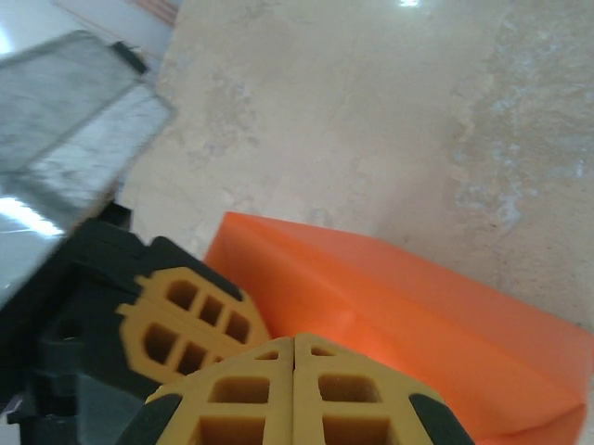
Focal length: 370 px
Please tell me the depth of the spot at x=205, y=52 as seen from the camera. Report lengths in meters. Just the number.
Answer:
0.495
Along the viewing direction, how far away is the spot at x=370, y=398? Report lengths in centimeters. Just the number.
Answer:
7.1
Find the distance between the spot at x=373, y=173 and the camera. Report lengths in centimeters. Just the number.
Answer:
29.9
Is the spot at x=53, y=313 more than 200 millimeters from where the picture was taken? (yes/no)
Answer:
No
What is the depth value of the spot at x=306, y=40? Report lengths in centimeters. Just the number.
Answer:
37.2
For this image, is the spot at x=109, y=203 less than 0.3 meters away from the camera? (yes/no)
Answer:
Yes
